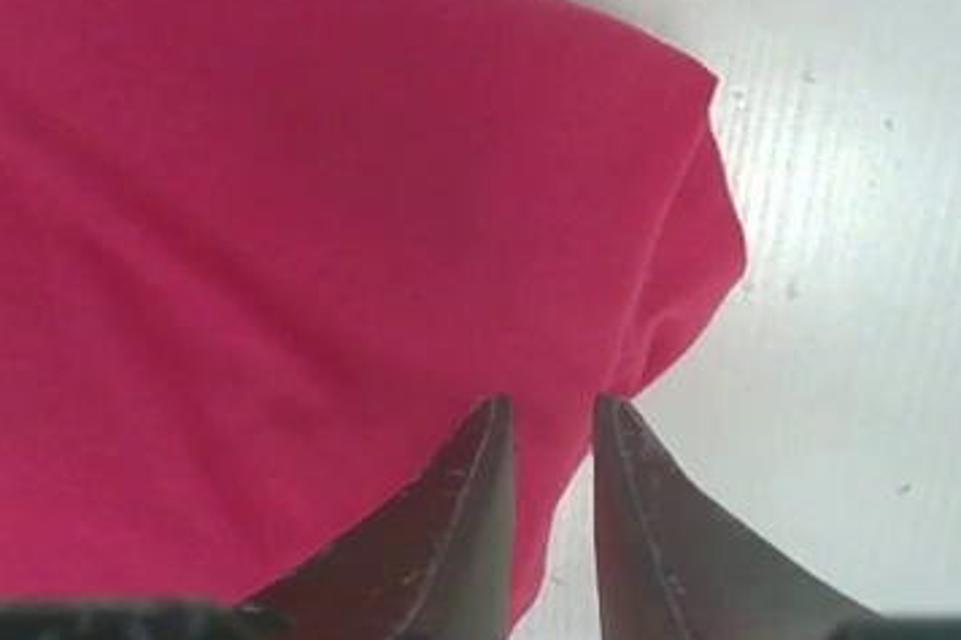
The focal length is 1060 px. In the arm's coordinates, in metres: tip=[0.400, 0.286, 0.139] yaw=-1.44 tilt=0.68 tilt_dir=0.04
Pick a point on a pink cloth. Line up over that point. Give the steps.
Pink cloth: at (206, 214)
Going straight down, the gripper lands at: (530, 319)
Error right in the image ~ -0.064 m
Error up in the image ~ 0.021 m
Image right, in the arm's axes = (cos(yaw), sin(yaw)) = (cos(-1.44), sin(-1.44)) = (0.130, -0.991)
Image up, in the arm's axes = (-sin(yaw), cos(yaw)) = (0.991, 0.130)
Move = error right * image right + error up * image up = -0.064 * (0.130, -0.991) + 0.021 * (0.991, 0.130) = (0.012, 0.066) m
Goal = tip + move = (0.400, 0.286) + (0.012, 0.066) = (0.412, 0.352) m
Distance to move = sqrt(0.012**2 + 0.066**2) = 0.067 m
Lined up before the move (within 0.02 m)? 0.067 >= 0.02, so no
